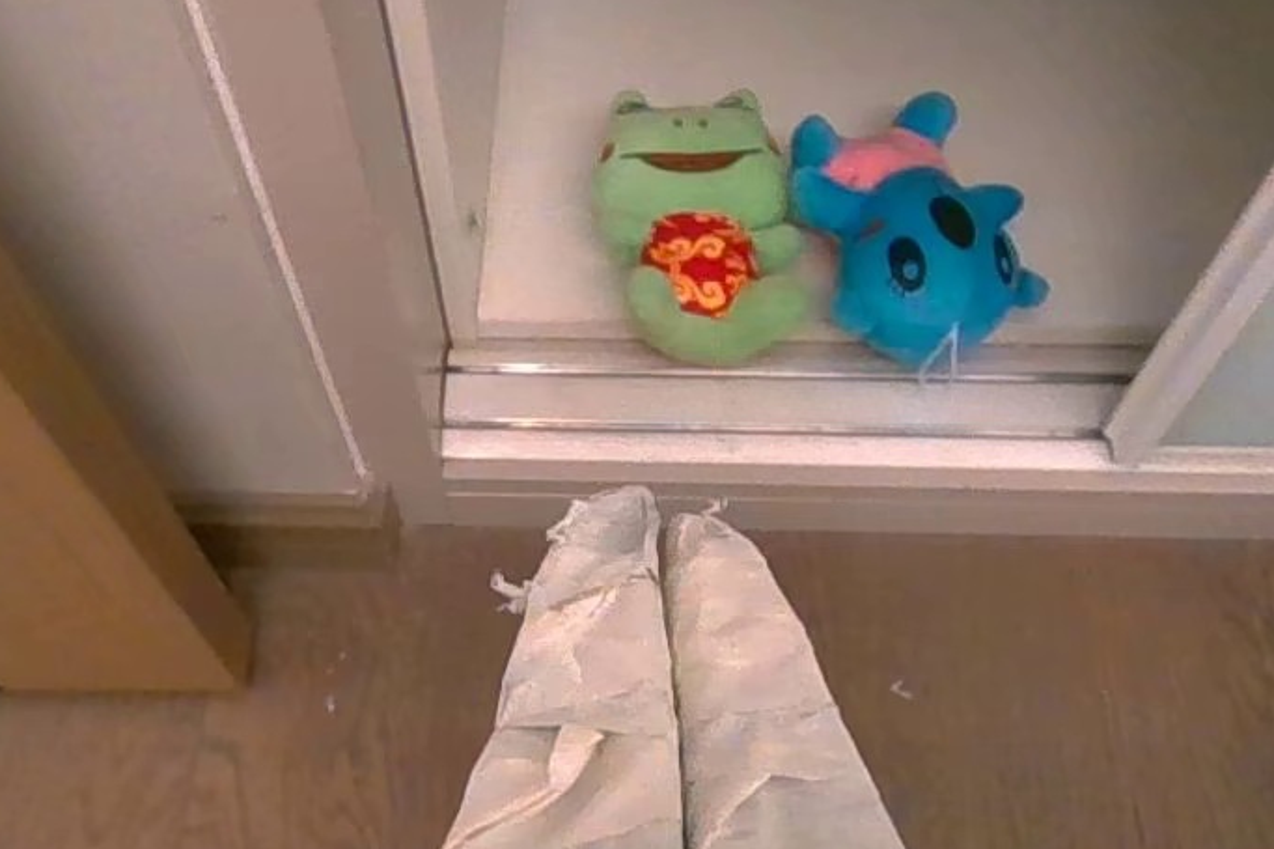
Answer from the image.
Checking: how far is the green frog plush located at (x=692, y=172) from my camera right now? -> 73.7 cm
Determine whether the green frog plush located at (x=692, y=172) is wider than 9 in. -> no
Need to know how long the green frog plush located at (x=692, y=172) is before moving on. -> 16.6 cm
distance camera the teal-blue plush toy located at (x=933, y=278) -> 69.1 cm
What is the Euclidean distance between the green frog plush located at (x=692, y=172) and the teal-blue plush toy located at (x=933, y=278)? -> 15.9 cm
